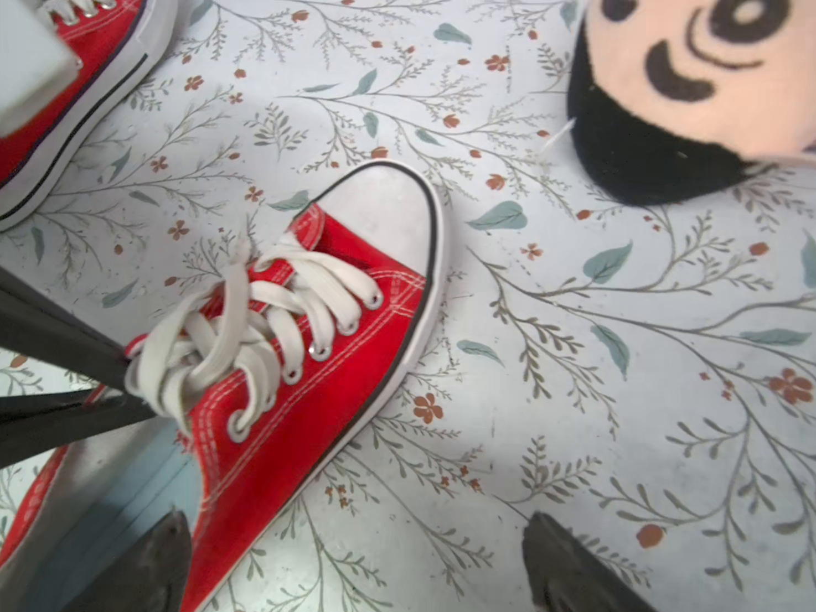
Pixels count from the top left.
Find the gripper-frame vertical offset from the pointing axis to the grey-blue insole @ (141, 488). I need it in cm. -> Down: 3.5 centimeters
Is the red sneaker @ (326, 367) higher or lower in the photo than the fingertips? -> Higher
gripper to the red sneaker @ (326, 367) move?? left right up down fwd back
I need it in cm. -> Left: 1.4 centimeters / up: 0.7 centimeters / forward: 6.5 centimeters
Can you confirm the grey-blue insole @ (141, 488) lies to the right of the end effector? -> No
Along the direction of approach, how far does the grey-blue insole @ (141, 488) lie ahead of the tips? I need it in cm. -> 4.4 centimeters
